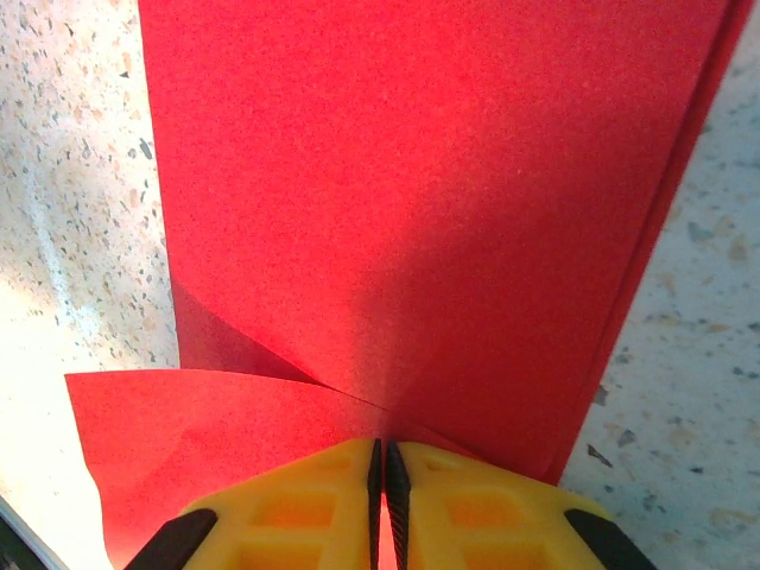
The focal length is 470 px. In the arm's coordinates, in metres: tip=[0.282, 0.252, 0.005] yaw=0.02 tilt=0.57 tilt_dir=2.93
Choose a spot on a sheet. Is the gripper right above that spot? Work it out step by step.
Sheet: pixel (416, 214)
Where the gripper would land: (388, 462)
Gap right in the image ≈ 0.006 m
Gap up in the image ≈ 0.051 m
Image right, in the arm's axes = (cos(yaw), sin(yaw)) = (cos(0.02), sin(0.02)) = (1.000, 0.020)
Image up, in the arm's axes = (-sin(yaw), cos(yaw)) = (-0.020, 1.000)
Move = gap right × image right + gap up × image up = 0.006 × (1.000, 0.020) + 0.051 × (-0.020, 1.000) = (0.005, 0.051) m
Target = tip + move = (0.282, 0.252) + (0.005, 0.051) = (0.287, 0.303) m
Distance to move = √(0.005² + 0.051²) = 0.051 m
Lined up (within 0.02 m)? 0.051 ≥ 0.02, so no
